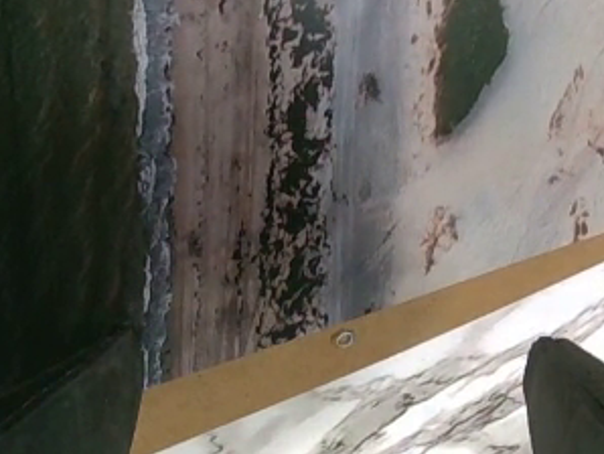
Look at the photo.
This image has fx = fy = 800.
* **farther target (pixel column 63, row 130, pixel column 331, row 262):** pixel column 331, row 262
* **farther target (pixel column 290, row 130, pixel column 242, row 406):** pixel column 242, row 406
* **pixel column 309, row 262 depth value (mm):** 157
* **depth of pixel column 167, row 327 (mm):** 154
